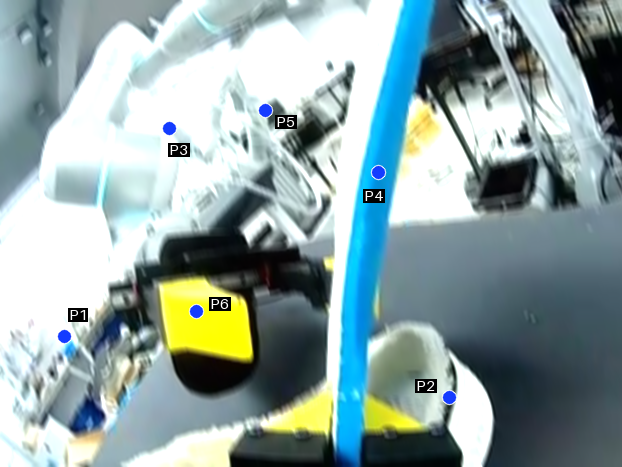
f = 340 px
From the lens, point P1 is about 3.38 meters away.
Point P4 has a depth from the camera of 0.07 meters.
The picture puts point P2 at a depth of 0.11 meters.
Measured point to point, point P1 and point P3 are 3.79 meters apart.
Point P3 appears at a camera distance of 1.28 meters.
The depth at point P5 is 1.76 meters.
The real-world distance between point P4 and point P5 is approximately 1.84 meters.
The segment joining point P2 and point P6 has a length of 0.11 meters.
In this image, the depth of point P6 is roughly 0.13 meters.
